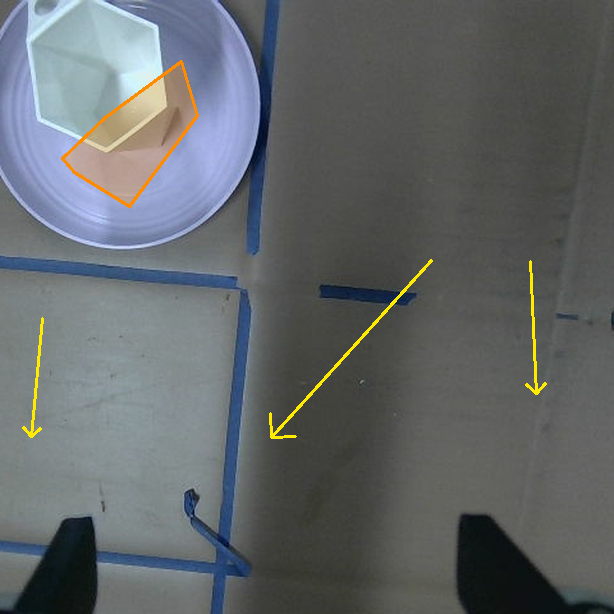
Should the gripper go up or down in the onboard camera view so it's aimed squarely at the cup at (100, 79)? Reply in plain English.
In the wrist camera image, pointing straight at the cup at (100, 79) requires the gripper to move up.
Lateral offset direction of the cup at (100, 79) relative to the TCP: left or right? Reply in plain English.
To center on the cup at (100, 79), the arm must translate left.
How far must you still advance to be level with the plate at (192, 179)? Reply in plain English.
Along where the gripper points, the separation between its tips and the plate at (192, 179) is 29.7 cm.
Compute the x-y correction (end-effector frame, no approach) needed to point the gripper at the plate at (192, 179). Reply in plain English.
To center the plate at (192, 179) on the tool axis, the gripper moves 4.3 cm to the left and 12.4 cm up.
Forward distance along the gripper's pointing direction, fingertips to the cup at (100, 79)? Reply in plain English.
To be level with the cup at (100, 79), the gripper must still advance 29.1 cm.
